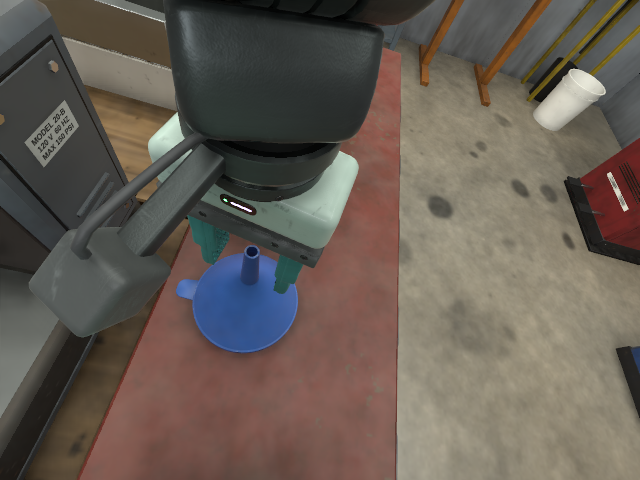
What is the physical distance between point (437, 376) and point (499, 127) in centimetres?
202.8

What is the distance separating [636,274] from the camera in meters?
1.939

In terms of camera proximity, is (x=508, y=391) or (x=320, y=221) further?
(x=508, y=391)

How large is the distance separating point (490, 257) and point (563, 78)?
1.763 m

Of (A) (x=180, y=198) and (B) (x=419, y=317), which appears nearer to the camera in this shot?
(A) (x=180, y=198)

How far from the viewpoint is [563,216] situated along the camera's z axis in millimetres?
2049

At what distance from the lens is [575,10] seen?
239.3cm

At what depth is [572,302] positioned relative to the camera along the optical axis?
1.702 m

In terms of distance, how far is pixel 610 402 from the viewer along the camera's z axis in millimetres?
1456

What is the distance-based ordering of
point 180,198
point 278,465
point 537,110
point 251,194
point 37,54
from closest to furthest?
point 180,198 < point 251,194 < point 37,54 < point 278,465 < point 537,110

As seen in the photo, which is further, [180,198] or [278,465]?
[278,465]

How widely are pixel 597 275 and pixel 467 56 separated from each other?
212.1 cm

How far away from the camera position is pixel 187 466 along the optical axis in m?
0.269

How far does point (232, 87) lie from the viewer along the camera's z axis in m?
0.088

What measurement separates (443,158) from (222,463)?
213.0 centimetres

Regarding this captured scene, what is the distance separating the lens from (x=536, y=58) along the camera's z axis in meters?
2.714

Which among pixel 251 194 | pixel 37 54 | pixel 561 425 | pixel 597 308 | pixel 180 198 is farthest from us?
pixel 597 308

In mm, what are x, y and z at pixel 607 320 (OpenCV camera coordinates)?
(1591, 446, 1698)

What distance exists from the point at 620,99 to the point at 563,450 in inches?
124.46

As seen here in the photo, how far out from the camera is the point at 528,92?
9.176ft

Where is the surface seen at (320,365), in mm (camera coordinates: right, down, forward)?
(1, 137, 335)

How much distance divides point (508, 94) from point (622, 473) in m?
2.683

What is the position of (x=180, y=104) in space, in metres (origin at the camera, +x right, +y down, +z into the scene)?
(-0.042, -0.040, 0.092)
